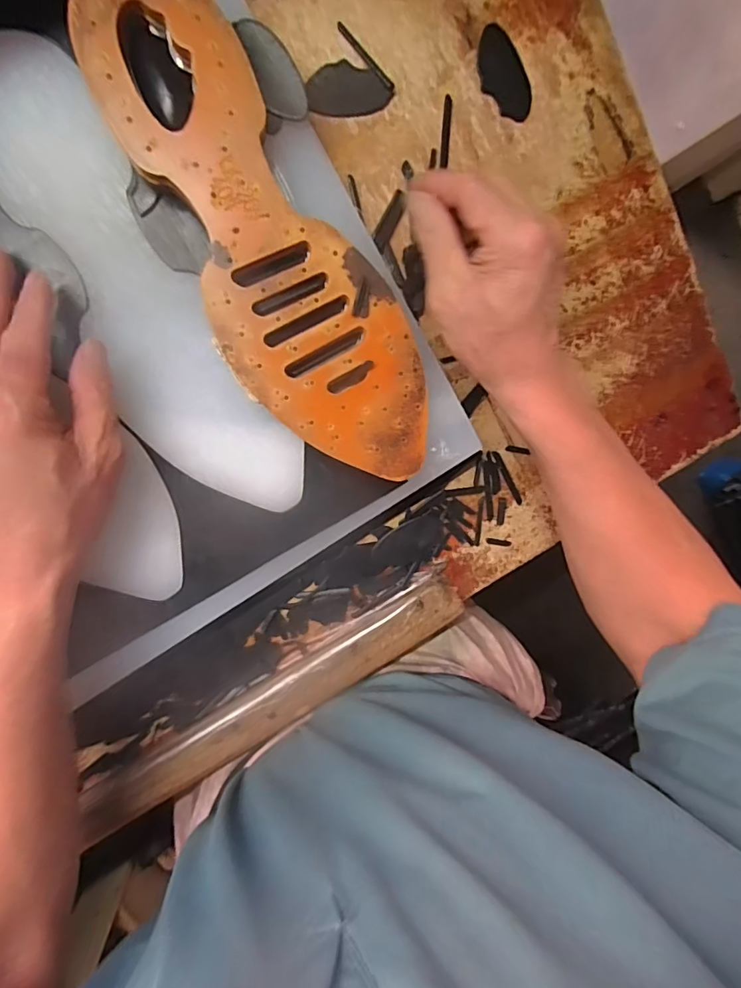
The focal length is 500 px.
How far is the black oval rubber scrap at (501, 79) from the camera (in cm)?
34.2
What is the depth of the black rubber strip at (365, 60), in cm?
32.6
